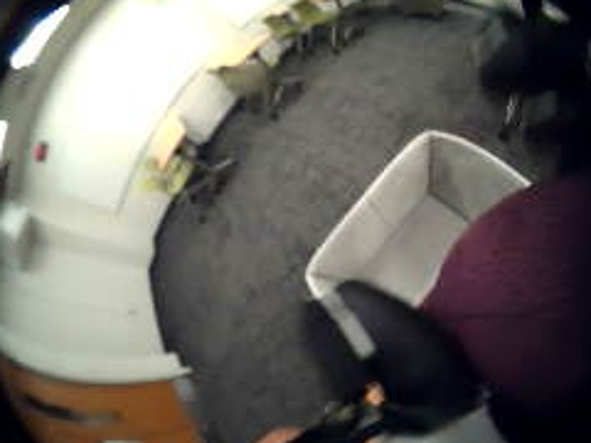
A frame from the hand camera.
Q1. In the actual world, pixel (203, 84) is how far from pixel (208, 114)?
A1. 0.423 m

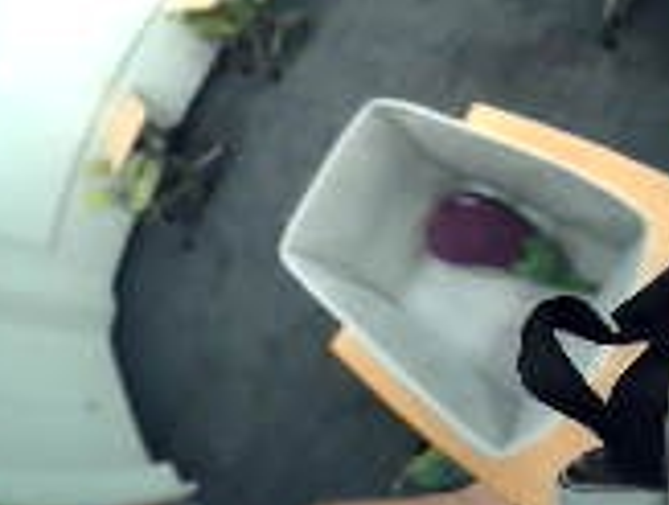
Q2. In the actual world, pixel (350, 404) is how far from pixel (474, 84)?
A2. 1.486 m

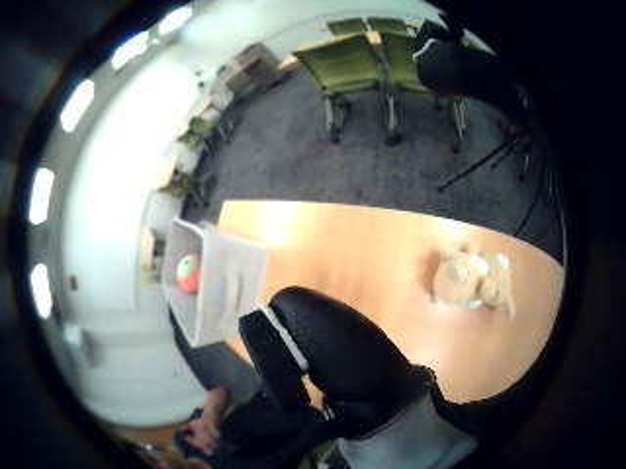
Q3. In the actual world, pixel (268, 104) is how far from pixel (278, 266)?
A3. 2.700 m

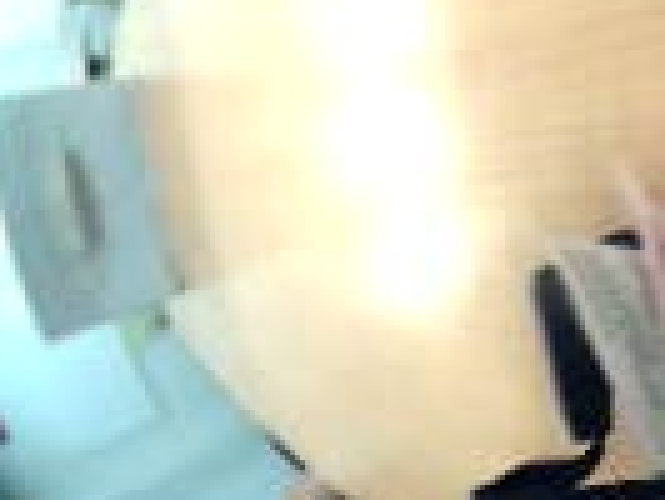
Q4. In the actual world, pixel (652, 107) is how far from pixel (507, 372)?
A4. 0.088 m

